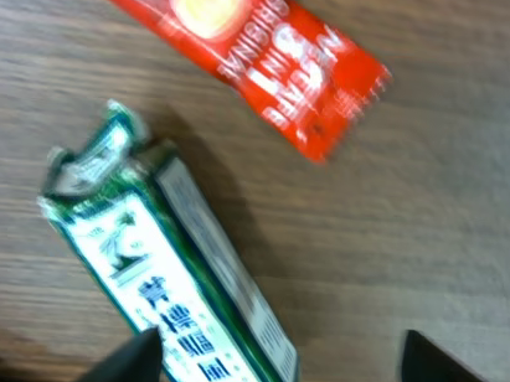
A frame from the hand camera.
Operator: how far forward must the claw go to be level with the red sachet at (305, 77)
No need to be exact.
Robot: roughly 0.04 meters
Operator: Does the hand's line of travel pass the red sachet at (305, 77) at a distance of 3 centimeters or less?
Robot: no
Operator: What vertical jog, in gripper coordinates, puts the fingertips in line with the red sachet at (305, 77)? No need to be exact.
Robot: up 0.06 meters
